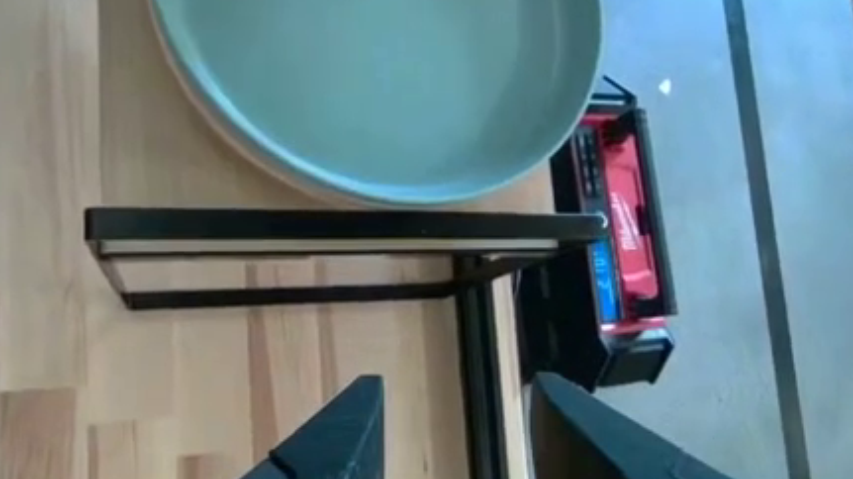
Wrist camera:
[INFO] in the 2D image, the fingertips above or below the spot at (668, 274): Below.
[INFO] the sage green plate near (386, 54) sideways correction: 1.7 centimetres left.
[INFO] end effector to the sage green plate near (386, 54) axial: 18.6 centimetres.
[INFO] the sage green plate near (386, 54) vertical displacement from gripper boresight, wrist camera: 5.5 centimetres up.
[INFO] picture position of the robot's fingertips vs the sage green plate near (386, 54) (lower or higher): Lower.
